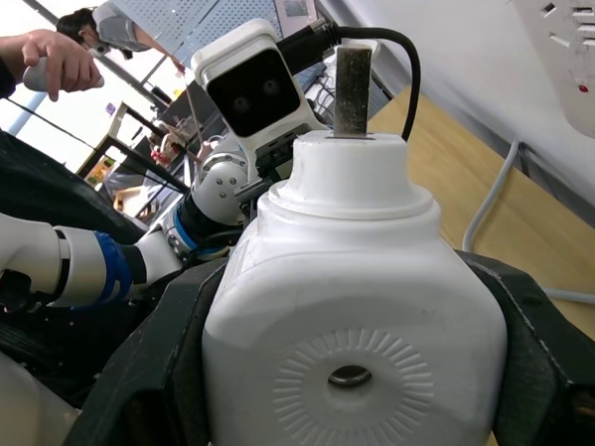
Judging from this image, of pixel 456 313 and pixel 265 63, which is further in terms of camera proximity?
pixel 265 63

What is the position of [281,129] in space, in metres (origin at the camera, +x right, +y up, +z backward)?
(-0.009, 0.051, -0.215)

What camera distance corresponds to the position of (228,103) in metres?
0.202

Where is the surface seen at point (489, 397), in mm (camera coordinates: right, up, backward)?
(36, -32, -70)

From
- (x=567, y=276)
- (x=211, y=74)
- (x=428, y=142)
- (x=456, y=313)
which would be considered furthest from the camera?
(x=428, y=142)

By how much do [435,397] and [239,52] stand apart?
179mm

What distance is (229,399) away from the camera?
2.79 inches

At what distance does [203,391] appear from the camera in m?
0.071

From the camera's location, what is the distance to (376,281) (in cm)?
6.4

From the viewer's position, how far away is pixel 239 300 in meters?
0.065

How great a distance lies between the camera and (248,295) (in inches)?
2.56

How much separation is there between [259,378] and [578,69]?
236 millimetres

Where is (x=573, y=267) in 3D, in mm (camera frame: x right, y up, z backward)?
(230, -37, -314)

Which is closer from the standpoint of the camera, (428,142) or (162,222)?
(162,222)

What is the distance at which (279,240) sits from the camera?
72mm

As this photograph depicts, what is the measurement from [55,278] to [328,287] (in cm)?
33.6

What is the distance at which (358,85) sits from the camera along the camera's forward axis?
0.233ft

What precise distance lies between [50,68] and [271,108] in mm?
614

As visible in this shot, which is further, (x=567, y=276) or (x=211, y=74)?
(x=567, y=276)

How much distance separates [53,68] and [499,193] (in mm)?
697

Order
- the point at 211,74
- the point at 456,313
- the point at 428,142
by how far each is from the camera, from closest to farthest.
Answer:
the point at 456,313 < the point at 211,74 < the point at 428,142

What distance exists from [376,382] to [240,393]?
25mm

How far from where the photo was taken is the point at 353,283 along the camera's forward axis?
2.53 inches
